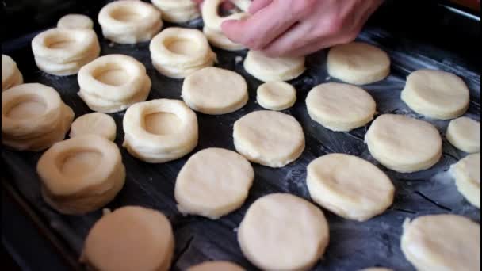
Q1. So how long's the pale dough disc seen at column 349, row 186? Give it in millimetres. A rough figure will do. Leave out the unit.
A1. 65

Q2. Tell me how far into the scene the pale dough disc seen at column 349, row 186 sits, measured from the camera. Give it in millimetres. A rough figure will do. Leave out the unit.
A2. 503

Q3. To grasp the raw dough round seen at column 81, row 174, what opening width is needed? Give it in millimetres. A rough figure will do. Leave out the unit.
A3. 59

